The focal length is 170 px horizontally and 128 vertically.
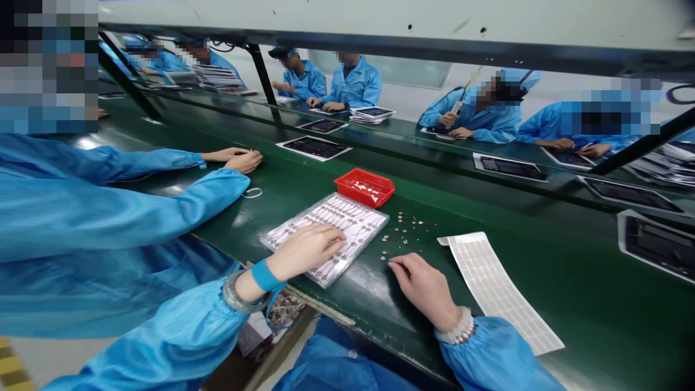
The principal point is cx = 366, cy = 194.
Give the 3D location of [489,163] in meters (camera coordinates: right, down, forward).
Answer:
(0.573, -0.193, 0.789)

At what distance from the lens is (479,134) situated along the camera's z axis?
1004 mm

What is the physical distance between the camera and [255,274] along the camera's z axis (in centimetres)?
21.2

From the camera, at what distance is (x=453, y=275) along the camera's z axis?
0.335 m

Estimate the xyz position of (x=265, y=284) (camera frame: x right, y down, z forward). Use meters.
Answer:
(-0.125, 0.148, 0.207)

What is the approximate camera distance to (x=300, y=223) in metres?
0.363

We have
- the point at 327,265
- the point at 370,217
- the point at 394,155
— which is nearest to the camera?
the point at 327,265

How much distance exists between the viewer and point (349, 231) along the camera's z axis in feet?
1.168

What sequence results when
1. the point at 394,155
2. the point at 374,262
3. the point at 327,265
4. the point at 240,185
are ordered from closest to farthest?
1. the point at 327,265
2. the point at 374,262
3. the point at 240,185
4. the point at 394,155

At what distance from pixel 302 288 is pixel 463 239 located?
0.344 metres

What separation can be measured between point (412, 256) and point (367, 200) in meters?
0.197

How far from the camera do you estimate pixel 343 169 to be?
637mm

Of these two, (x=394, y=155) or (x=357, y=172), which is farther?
(x=394, y=155)

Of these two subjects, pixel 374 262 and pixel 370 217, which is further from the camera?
pixel 370 217

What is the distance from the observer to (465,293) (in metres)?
0.314

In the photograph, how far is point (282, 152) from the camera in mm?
678

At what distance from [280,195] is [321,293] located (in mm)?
349

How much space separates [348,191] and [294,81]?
5.906ft

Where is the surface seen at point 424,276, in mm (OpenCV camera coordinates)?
(87, 165, 255)

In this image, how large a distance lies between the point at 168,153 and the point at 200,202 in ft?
1.107

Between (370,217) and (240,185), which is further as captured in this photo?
(240,185)

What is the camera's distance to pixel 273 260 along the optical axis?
0.224 meters

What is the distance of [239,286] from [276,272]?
4.3 cm
